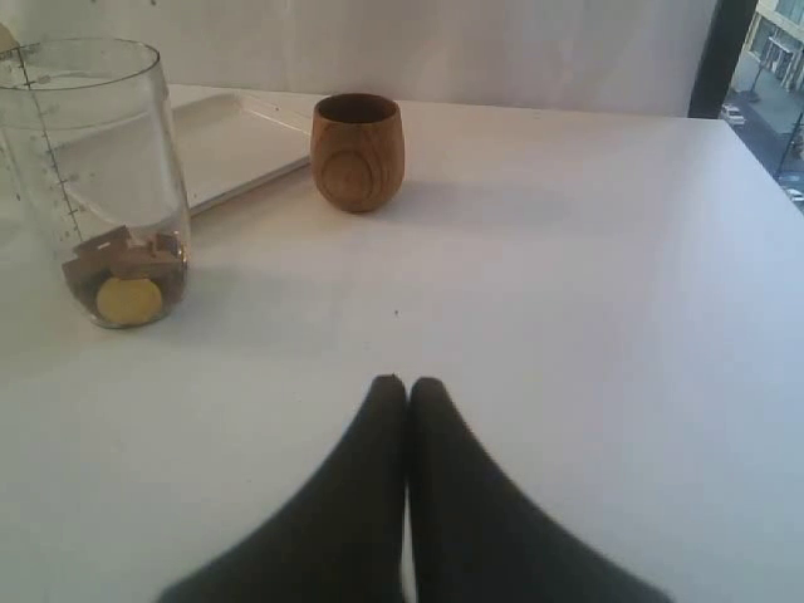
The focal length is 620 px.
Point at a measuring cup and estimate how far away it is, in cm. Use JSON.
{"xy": [84, 109], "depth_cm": 29.3}
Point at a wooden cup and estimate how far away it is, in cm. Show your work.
Position in the image: (358, 138)
Endpoints: (310, 152), (403, 152)
Size in pixels = 403 - 310 = 93 px
True size ~ 7.3 cm
Distance = focal length * true size / size in pixels = 620 * 7.3 / 93 = 48.7 cm
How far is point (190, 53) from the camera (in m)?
0.712
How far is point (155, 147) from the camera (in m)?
0.329
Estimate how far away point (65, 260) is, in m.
0.339
